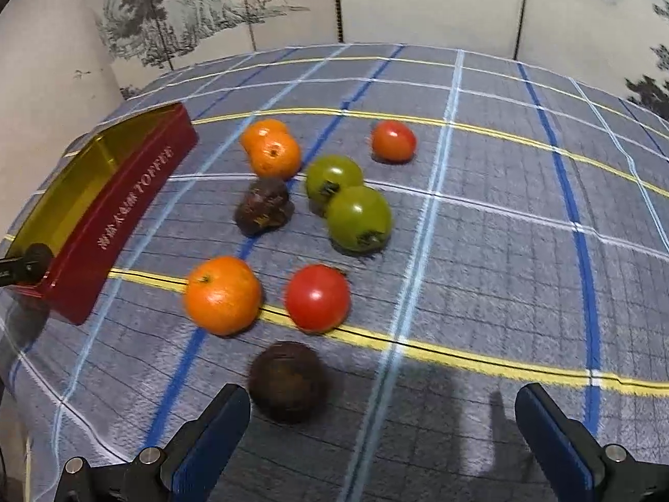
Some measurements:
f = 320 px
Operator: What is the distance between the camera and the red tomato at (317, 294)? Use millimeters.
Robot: Roughly 137 mm
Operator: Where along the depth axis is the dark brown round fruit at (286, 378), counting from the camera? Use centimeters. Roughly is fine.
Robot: Roughly 12 cm
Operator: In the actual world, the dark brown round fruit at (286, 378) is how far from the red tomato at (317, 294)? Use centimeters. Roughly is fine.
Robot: Roughly 4 cm
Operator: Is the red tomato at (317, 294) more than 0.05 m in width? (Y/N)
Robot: N
